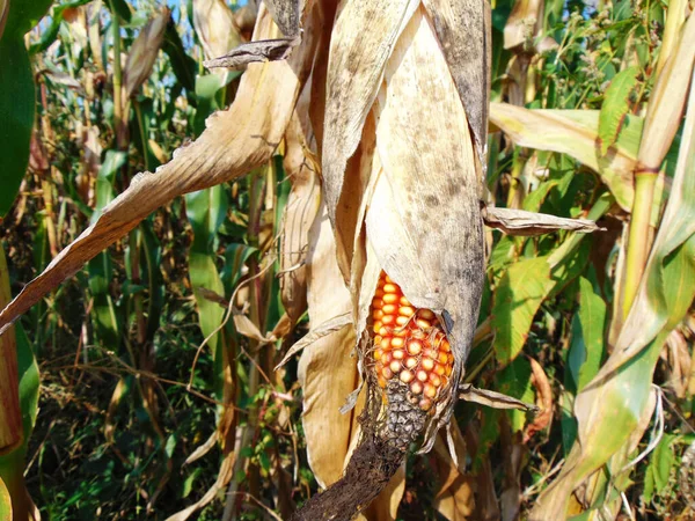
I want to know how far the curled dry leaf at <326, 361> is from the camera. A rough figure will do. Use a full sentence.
Seen from the camera, the curled dry leaf at <326, 361> lies at a depth of 0.55 m.
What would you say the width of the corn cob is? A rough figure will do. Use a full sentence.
The real width of the corn cob is roughly 0.04 m.
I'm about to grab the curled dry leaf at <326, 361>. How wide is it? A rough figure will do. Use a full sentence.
The curled dry leaf at <326, 361> has a width of 0.03 m.
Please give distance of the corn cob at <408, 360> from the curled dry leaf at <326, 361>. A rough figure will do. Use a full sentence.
As the crow flies, the corn cob at <408, 360> to the curled dry leaf at <326, 361> is 0.11 m.
